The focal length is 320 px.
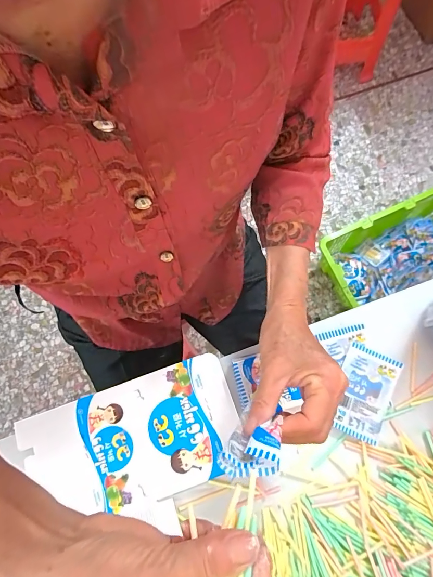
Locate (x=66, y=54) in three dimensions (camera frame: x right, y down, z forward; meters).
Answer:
(-0.084, -0.132, 0.180)

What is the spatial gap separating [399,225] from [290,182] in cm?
88.2

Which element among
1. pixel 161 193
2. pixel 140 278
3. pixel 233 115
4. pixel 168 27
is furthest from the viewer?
pixel 140 278

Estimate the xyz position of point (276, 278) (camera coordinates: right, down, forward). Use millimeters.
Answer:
(61, -10, 330)

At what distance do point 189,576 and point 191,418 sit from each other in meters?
0.227

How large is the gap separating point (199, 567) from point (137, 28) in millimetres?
286

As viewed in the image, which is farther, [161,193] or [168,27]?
[161,193]

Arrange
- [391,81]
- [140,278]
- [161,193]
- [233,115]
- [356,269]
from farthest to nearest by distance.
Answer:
[391,81] → [356,269] → [140,278] → [161,193] → [233,115]

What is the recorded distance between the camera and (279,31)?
8.08 inches

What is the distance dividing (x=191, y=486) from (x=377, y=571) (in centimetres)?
21.5

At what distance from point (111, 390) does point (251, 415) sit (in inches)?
8.38

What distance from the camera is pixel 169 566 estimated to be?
0.169 metres

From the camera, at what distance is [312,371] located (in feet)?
0.855

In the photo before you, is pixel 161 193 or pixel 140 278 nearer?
pixel 161 193

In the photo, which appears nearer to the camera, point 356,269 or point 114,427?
point 114,427

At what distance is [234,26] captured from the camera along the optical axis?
198 millimetres

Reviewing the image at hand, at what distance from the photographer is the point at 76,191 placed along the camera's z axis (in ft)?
0.784

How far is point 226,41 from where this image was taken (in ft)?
0.666

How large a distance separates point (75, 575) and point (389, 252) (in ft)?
3.616

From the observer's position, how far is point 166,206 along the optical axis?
0.950 ft

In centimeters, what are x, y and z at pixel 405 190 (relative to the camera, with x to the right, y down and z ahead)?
(67.7, -35.2, 115.4)

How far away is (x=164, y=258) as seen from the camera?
1.125 ft

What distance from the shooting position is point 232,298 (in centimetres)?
53.9
